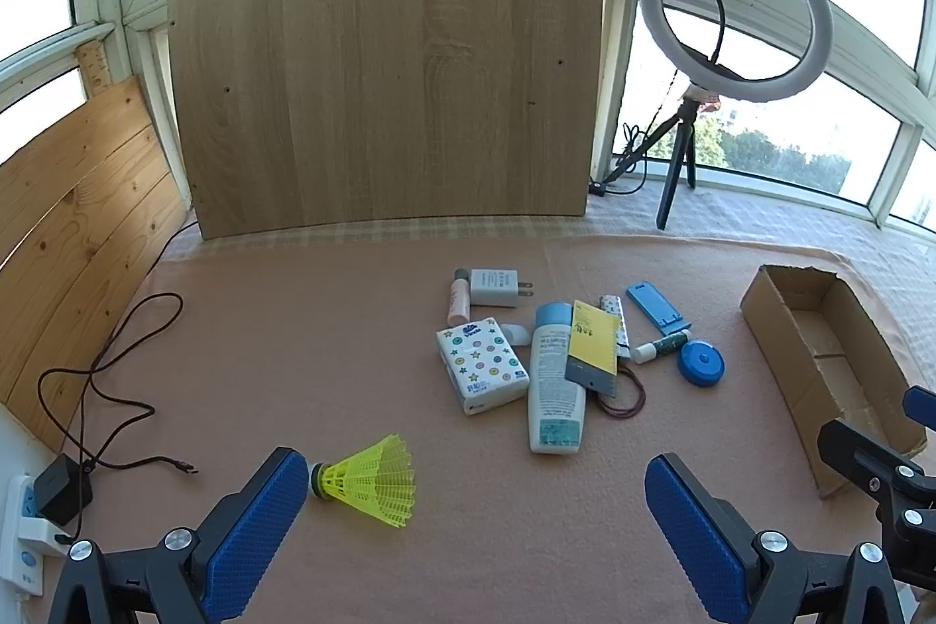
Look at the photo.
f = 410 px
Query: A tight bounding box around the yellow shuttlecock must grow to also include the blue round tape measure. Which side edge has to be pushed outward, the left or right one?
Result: right
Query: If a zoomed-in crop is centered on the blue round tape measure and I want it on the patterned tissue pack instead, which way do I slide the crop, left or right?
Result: left
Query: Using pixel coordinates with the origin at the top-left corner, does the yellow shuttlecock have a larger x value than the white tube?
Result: no
